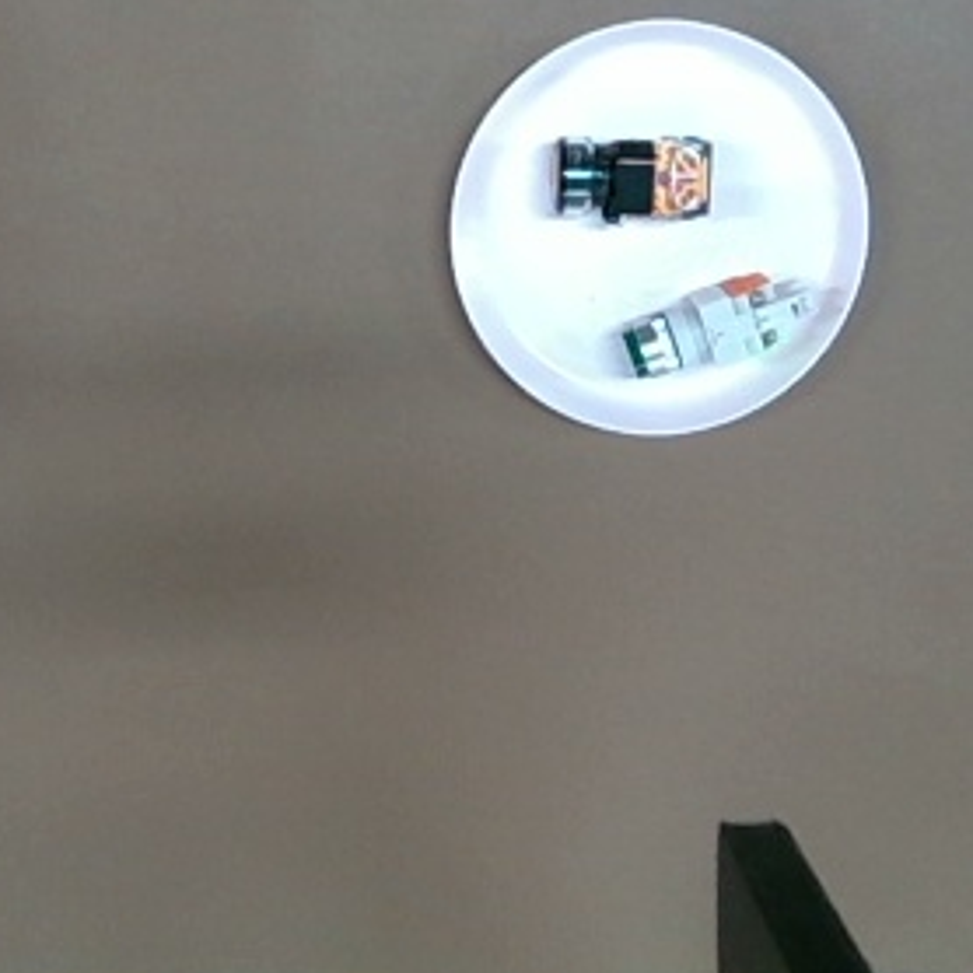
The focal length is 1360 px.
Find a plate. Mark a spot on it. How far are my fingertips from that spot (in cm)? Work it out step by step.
Where the fingertips would meet: pixel (317, 851), depth ≈ 16.4 cm
Plate: pixel (551, 285), depth ≈ 62.1 cm
Forward = object depth − fingertip depth = 62.1 − 16.4 = 45.7 cm
Right of the fingertips ≈ 7.7 cm
Down from the fingertips ≈ -9.3 cm
Total distance = √(forward² + right² + down²) = √(45.7² + 7.7² + (-9.3)²) = 47.3 cm
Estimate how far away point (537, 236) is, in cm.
61.8
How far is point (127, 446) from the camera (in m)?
0.650
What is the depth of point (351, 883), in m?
0.684
